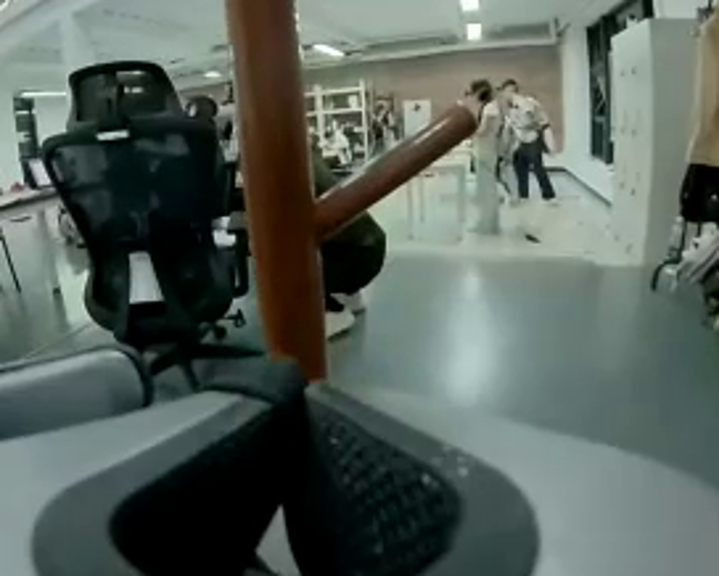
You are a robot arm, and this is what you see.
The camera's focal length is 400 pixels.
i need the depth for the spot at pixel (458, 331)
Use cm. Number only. 217.5
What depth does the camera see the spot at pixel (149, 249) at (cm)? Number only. 111.3
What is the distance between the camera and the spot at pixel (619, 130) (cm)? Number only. 284.4
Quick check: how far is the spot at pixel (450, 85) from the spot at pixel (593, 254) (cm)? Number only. 323.4
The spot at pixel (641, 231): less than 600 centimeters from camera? yes
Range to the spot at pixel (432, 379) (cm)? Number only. 178.5
